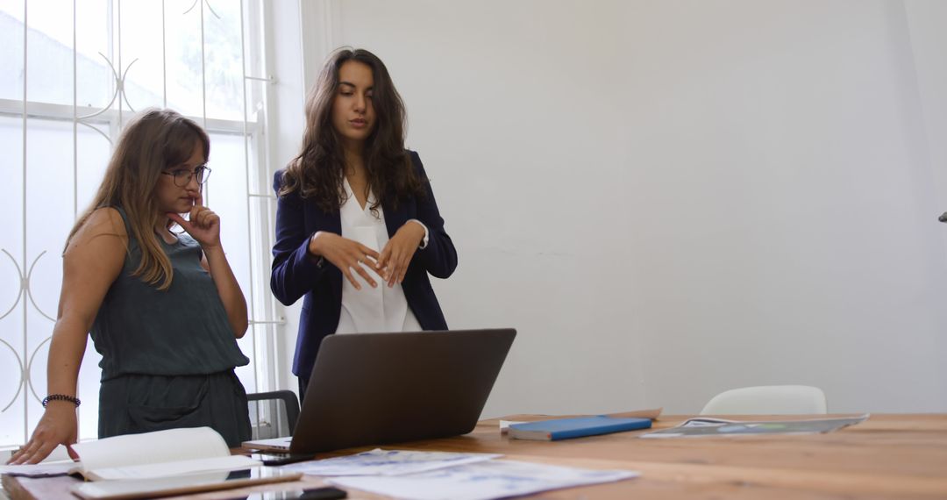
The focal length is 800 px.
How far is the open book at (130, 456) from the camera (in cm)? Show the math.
Edge pixels: (0, 471), (227, 447)
True size ~ 30.8 cm
Size in pixels = sqrt((227 - 0)**2 + (471 - 447)**2) = 228 px
Distance = focal length * true size / size in pixels = 800 * 30.8 / 228 = 108.1 cm
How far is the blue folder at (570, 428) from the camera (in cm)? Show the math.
Edge pixels: (506, 434), (652, 421)
True size ~ 21.7 cm
Size in pixels = sqrt((652 - 506)**2 + (434 - 421)**2) = 147 px
Distance = focal length * true size / size in pixels = 800 * 21.7 / 147 = 118.1 cm
